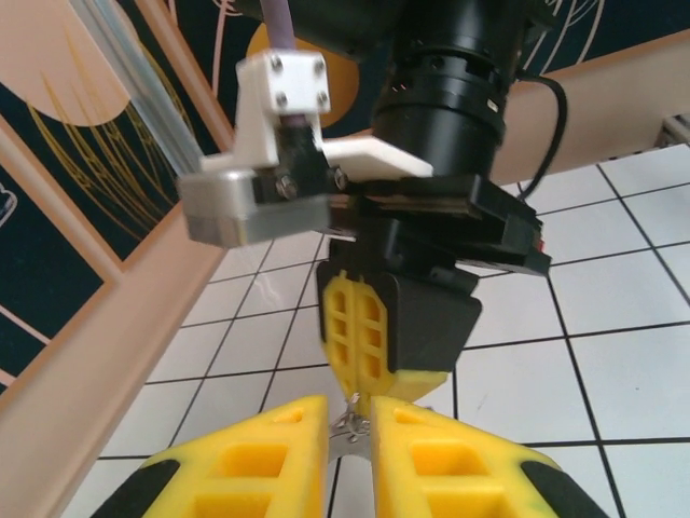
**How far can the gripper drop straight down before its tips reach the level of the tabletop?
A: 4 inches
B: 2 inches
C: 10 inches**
C: 10 inches

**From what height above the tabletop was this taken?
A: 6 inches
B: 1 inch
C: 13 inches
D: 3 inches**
C: 13 inches

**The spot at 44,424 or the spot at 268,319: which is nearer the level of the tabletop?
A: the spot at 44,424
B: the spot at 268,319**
B: the spot at 268,319

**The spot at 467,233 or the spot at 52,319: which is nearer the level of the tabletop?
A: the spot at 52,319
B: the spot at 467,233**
A: the spot at 52,319

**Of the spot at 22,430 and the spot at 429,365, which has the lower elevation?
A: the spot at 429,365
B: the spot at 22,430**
B: the spot at 22,430

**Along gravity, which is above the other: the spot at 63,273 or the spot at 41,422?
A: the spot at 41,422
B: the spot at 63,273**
B: the spot at 63,273

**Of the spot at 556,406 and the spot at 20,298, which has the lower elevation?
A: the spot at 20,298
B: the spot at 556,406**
B: the spot at 556,406

